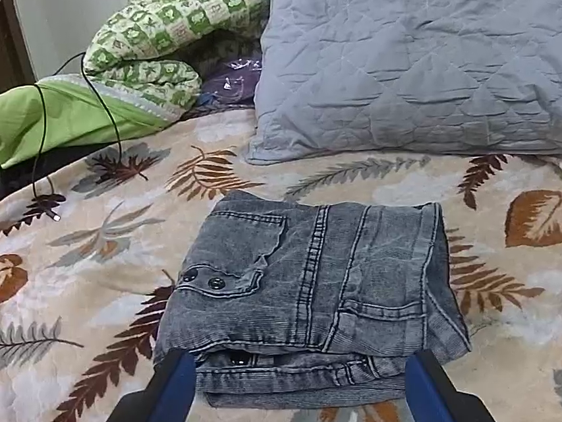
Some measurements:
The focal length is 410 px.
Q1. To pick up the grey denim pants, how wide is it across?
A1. Roughly 238mm.

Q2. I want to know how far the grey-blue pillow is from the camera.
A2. Roughly 522mm.

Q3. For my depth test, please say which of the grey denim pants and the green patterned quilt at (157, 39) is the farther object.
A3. The green patterned quilt.

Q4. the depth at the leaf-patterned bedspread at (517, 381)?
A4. Roughly 284mm.

